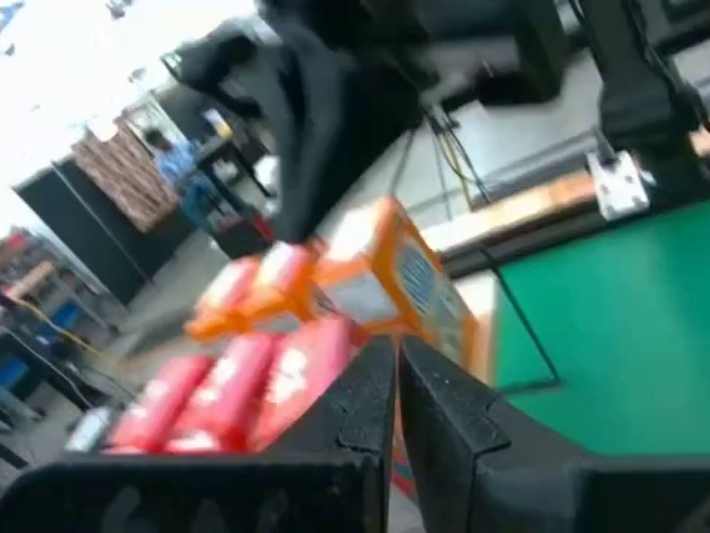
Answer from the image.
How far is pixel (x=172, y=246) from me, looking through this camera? approx. 5.48 m
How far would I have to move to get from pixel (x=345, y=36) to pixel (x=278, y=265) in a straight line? approx. 0.18 m
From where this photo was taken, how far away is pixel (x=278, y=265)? approx. 0.34 m
